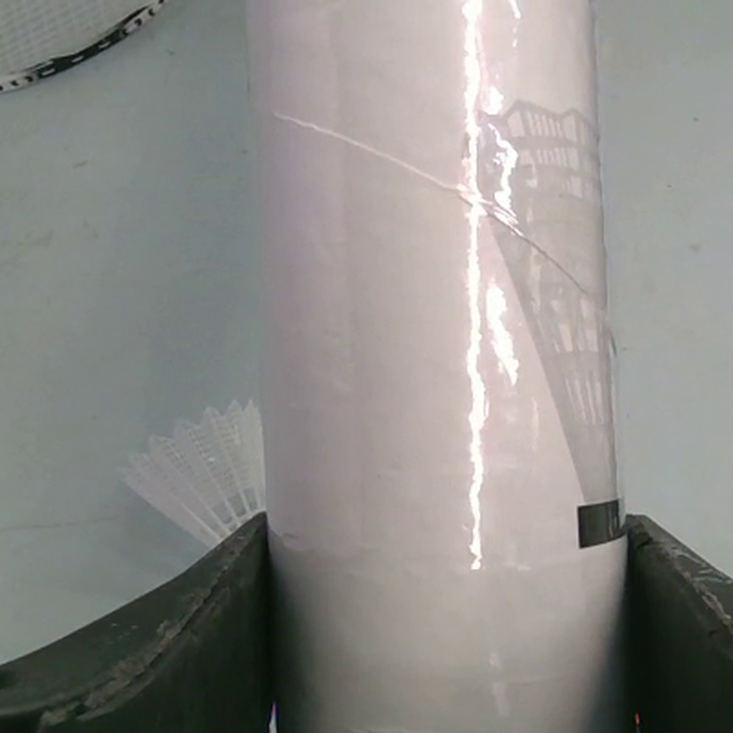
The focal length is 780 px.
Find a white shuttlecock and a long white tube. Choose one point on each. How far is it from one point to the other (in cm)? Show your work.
White shuttlecock: pixel (197, 473), depth: about 32.0 cm
Long white tube: pixel (448, 544), depth: about 10.8 cm
Offset in the image plane: about 10.8 cm
Depth offset = 32.0 - 10.8 = 21.2 cm
Distance = sqrt(offset in the image plane^2 + depth offset^2) = sqrt(10.8^2 + 21.2^2) = 23.8 cm
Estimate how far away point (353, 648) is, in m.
0.11
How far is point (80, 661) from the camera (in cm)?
8.1
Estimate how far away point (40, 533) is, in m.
0.37
